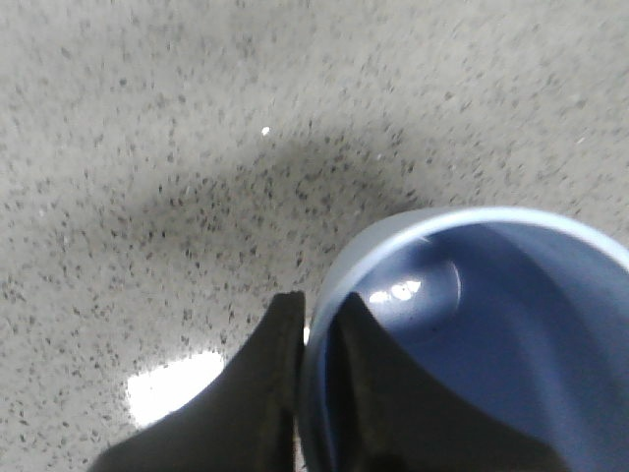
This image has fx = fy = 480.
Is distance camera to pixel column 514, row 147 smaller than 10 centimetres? Nope.
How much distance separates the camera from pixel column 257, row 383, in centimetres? 7.8
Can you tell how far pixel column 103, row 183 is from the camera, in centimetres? 20.2
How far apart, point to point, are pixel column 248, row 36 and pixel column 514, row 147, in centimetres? 13.0
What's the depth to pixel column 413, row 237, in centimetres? 11.1
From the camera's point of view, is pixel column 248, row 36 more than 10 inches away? Nope.
